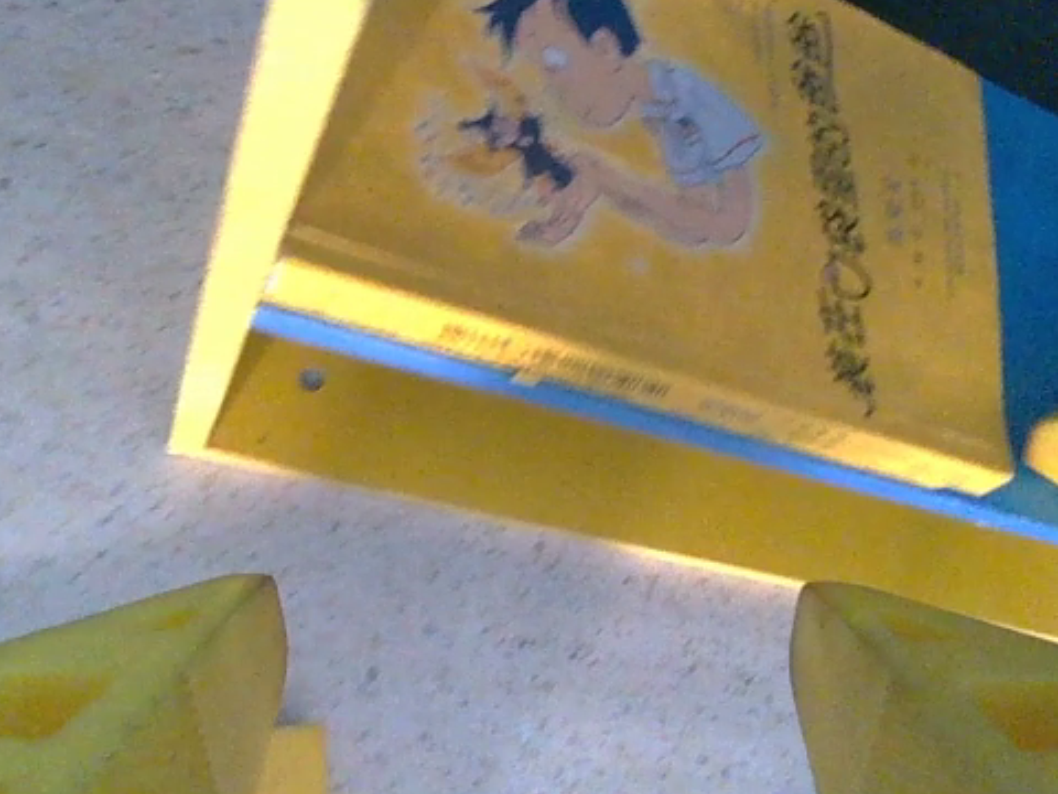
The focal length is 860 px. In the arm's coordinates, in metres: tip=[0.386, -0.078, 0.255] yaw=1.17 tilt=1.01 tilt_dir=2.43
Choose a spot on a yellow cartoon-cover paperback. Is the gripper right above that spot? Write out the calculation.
Yellow cartoon-cover paperback: at (657, 201)
Spot straight below the gripper: (226, 696)
Gap right in the image ≈ 0.067 m
Gap up in the image ≈ 0.115 m
Image right, in the arm's axes = (cos(yaw), sin(yaw)) = (cos(1.17), sin(1.17)) = (0.390, 0.921)
Image up, in the arm's axes = (-sin(yaw), cos(yaw)) = (-0.921, 0.390)
Move = gap right × image right + gap up × image up = 0.067 × (0.390, 0.921) + 0.115 × (-0.921, 0.390) = (-0.080, 0.107) m
Goal = tip + move = (0.386, -0.078) + (-0.080, 0.107) = (0.306, 0.029) m
Distance to move = √((-0.080)² + 0.107²) = 0.134 m
Lined up (within 0.02 m)? 0.134 ≥ 0.02, so no
